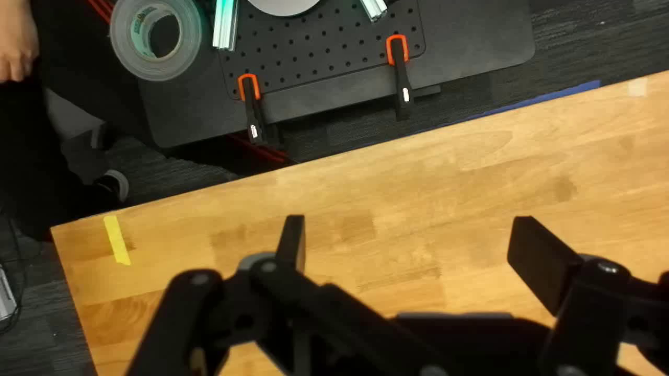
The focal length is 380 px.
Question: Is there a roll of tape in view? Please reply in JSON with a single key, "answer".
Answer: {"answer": "yes"}

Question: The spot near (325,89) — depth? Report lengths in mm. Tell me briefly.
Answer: Roughly 622 millimeters from the viewpoint.

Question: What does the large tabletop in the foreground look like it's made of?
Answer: It looks like it's made of light-coloured wood.

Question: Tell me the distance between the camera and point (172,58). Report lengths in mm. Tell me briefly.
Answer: Depth: 615 millimeters.

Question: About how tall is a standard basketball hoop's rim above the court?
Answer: A standard basketball rim is 10 feet, or about 3.05 metres, above the court.

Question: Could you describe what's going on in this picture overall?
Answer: A black gripper hangs over a mostly bare work surface, seen from above. Behind it is a dark table with a perforated board, clamps and a roll of tape, and part of a person is visible at the left edge. The floor underneath is dark.

